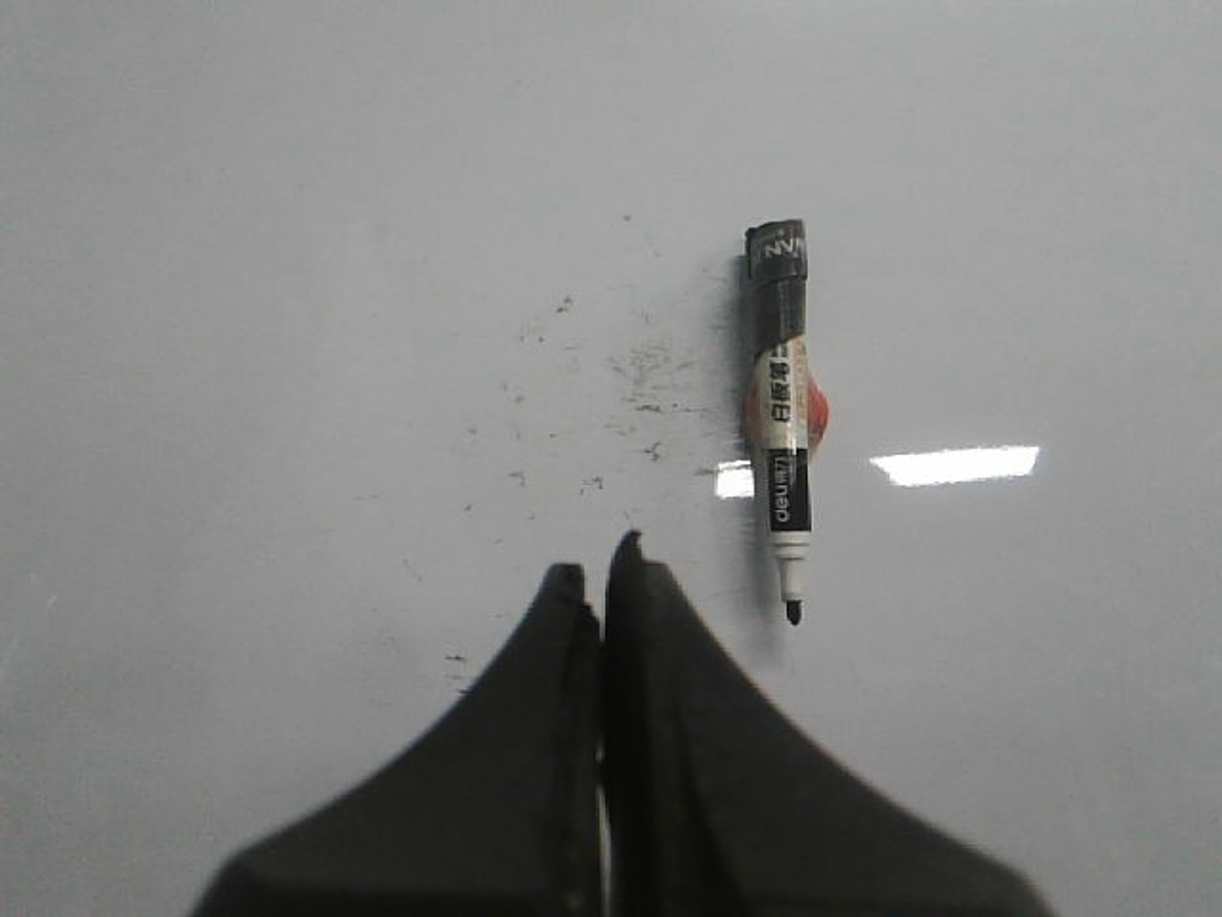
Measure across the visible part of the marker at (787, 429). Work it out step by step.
Physical size ≈ 13.5 cm
Endpoints: (787, 220), (787, 616)
Apparent size = 616 − 220 = 396 px
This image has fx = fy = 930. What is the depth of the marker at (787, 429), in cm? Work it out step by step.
Depth = focal length × physical size ÷ apparent size = 930 × 13.5 ÷ 396 = 31.7 cm
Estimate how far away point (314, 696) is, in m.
0.335
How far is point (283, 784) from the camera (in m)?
0.331
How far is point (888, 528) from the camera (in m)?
0.334
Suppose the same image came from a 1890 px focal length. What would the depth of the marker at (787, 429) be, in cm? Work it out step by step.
Depth = focal length × physical size ÷ apparent size = 1890 × 13.5 ÷ 396 = 64.4 cm
